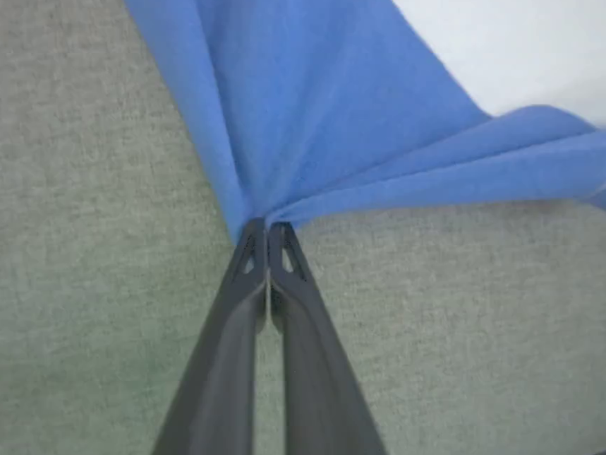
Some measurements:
1. how far away is the point at [228, 20] from the camera in this shot
10.0 centimeters
2. Range to the point at [312, 150]?
11.1 centimeters
3. Which of the point at [70, 408] and the point at [527, 246] is the camera farther from?
the point at [527, 246]
4. What's the straight distance from the point at [527, 246] over to the point at [228, 20]?
12.5 centimeters
5. how far away is the point at [70, 408] from the point at [167, 290]
5.1 centimeters
6. Compute the depth of the point at [264, 412] in camera coordinates.
11.7 centimeters
7. Compute the depth of the point at [167, 290] in camera coordinates.
10.4 centimeters
8. What's the 3D distance the point at [374, 113] to the point at [264, 412]?
10.5 centimeters
